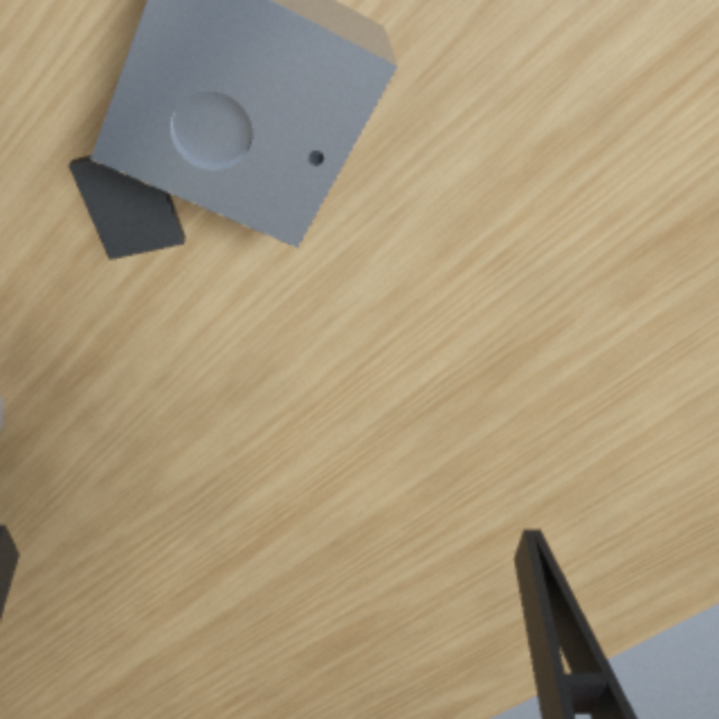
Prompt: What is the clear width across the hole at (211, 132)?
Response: ~3.5 centimeters

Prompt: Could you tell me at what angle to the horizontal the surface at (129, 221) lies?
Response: ~0 degrees

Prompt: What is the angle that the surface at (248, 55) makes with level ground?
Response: ~0 degrees

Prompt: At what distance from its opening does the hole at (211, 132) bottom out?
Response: ~0.8 centimeters

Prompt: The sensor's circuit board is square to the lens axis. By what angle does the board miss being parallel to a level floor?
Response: ~37 degrees

